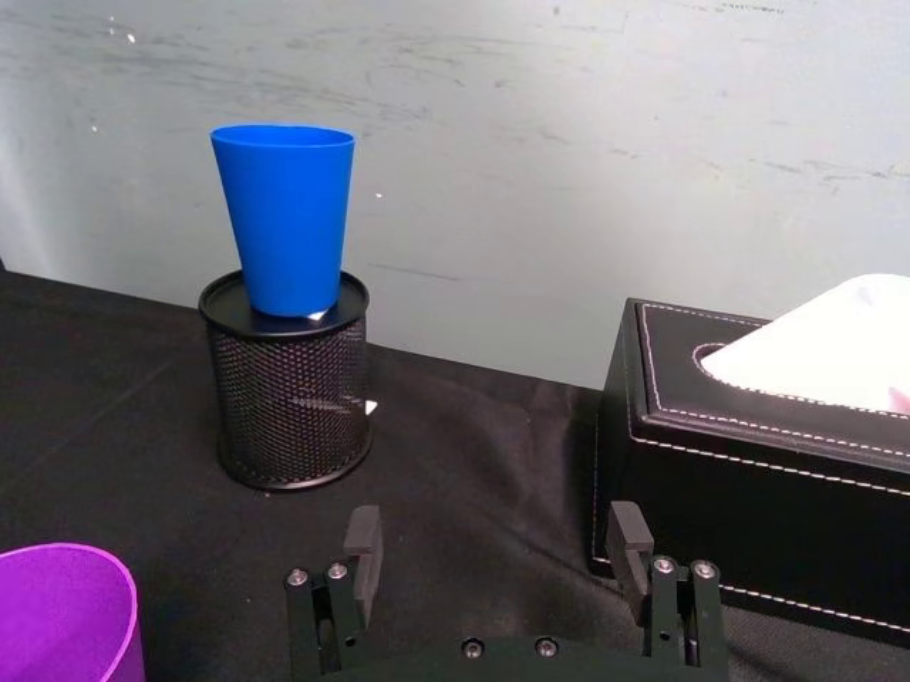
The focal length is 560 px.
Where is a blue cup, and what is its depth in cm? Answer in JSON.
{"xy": [286, 174], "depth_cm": 23.0}
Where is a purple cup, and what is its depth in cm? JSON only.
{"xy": [67, 596], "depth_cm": 19.7}
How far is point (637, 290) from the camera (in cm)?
64.1
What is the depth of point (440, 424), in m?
0.36
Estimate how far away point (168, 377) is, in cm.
38.0
